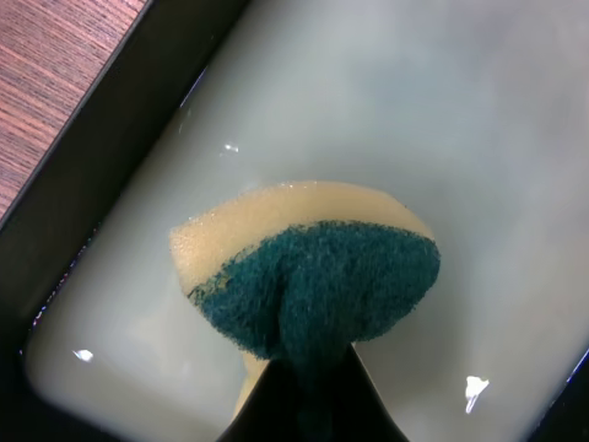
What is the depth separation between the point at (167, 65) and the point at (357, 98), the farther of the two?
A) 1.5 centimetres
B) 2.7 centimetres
B) 2.7 centimetres
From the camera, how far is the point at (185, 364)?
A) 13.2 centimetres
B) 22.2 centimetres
A) 13.2 centimetres
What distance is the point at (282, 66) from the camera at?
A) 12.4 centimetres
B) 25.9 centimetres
A) 12.4 centimetres
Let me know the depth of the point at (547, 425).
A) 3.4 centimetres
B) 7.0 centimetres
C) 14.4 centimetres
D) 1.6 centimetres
C) 14.4 centimetres
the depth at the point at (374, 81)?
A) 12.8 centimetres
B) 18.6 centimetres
A) 12.8 centimetres
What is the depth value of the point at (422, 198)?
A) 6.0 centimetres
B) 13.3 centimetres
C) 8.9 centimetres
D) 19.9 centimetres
B) 13.3 centimetres
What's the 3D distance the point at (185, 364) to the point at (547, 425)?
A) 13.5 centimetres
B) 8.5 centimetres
A) 13.5 centimetres
